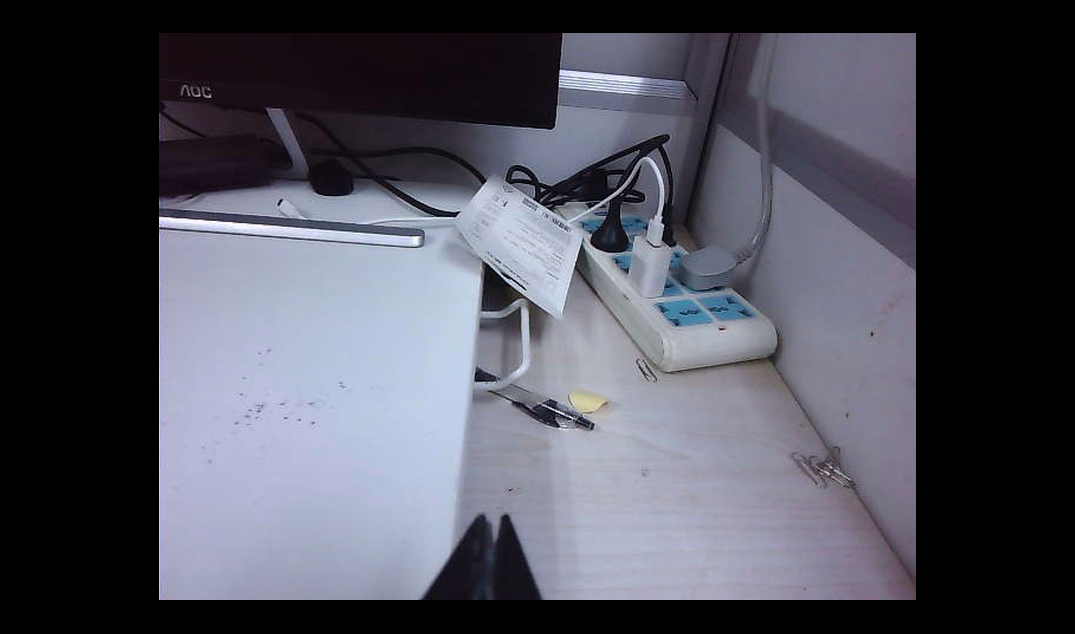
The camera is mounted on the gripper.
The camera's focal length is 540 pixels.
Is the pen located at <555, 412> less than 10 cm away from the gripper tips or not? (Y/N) N
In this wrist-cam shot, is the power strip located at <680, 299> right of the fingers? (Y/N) Y
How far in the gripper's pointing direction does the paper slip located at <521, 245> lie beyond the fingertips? About 34.1 cm
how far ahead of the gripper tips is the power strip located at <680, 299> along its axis About 31.5 cm
